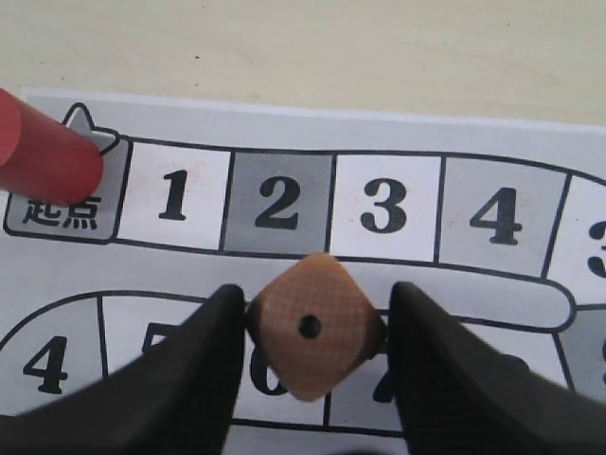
Where along the depth axis is pixel (x=483, y=362), counting from the camera? Answer in centimetres. Number only.
7.9

I need to know: is pixel (x=394, y=321) over 6.7 cm from the camera?
yes

Depth estimate for pixel (x=191, y=145), please. Answer in centimetres. Number only.
21.2

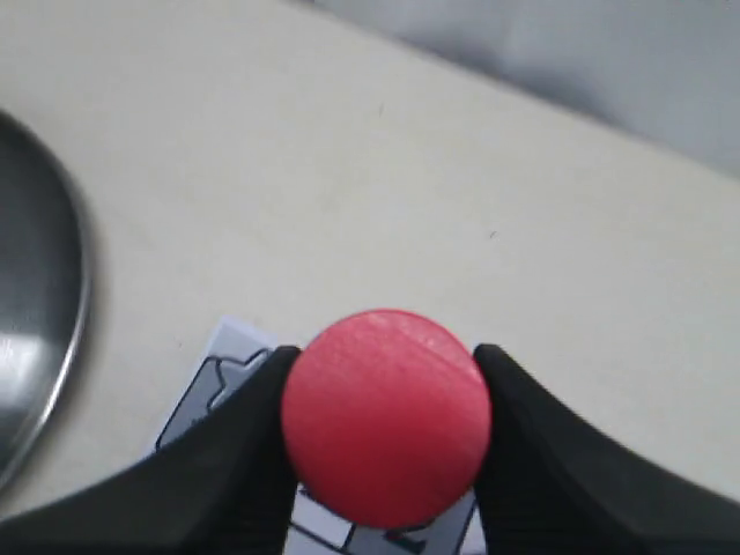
Where along the depth axis is pixel (x=301, y=453), counting from the camera? Answer in centimetres. Number only.
9.0

I need to know: is pixel (x=605, y=441) over 4 cm from the camera?
yes

Depth estimate for pixel (x=23, y=301), please. Answer in centimetres. Number only.
28.8

